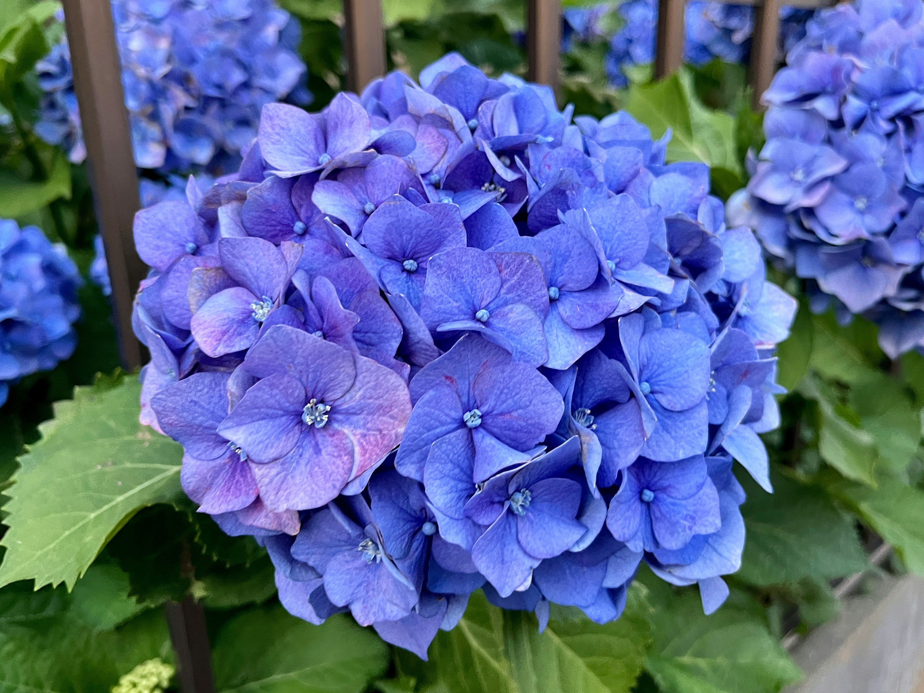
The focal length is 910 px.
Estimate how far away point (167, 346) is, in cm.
26.7
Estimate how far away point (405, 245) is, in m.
0.26
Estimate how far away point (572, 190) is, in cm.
27.8
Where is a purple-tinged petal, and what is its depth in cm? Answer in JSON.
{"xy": [371, 413], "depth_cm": 23.8}
